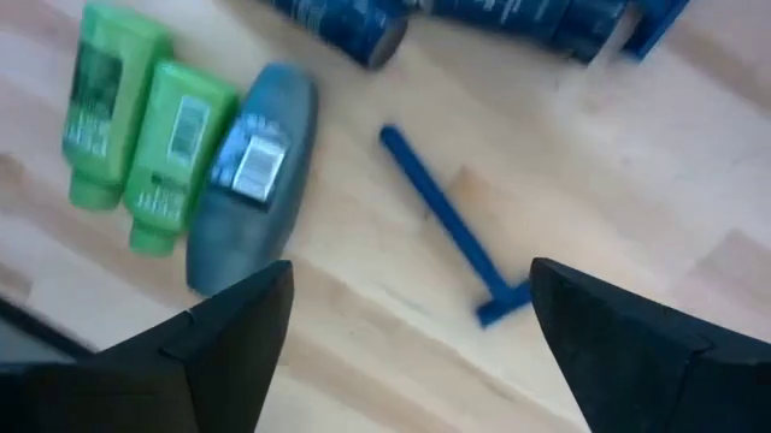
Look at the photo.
(1) Which direction should a lid resting on the grey bottle located at x=245, y=175 be shifted in the image to cover the loose blue razor located at x=457, y=229 instead, right or left?
Solution: Right
(2) For someone facing the camera, would it be right to tell them the grey bottle located at x=245, y=175 is on their right compared to the loose blue razor located at x=457, y=229?
Solution: Yes
